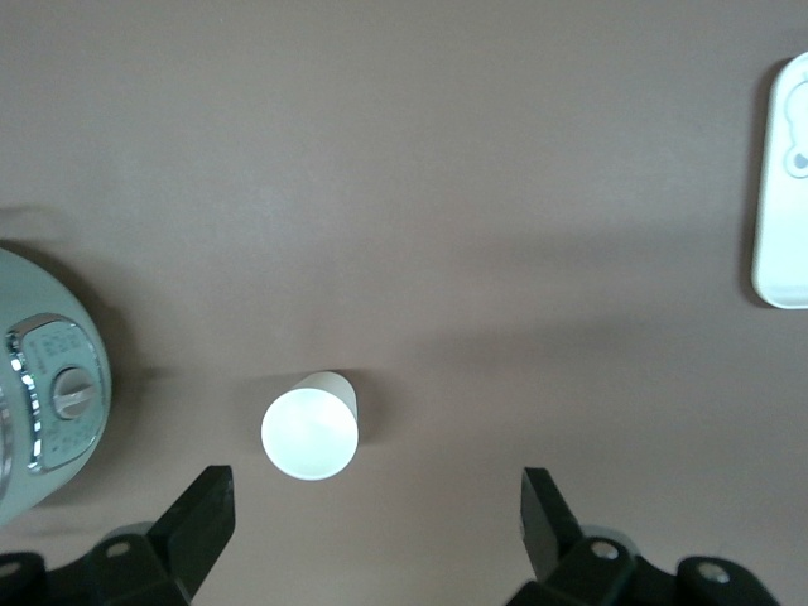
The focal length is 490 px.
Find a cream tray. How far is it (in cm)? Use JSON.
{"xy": [785, 188], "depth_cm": 43.6}
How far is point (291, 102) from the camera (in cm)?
42.7
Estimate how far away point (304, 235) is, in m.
0.45
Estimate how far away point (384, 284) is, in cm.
45.3
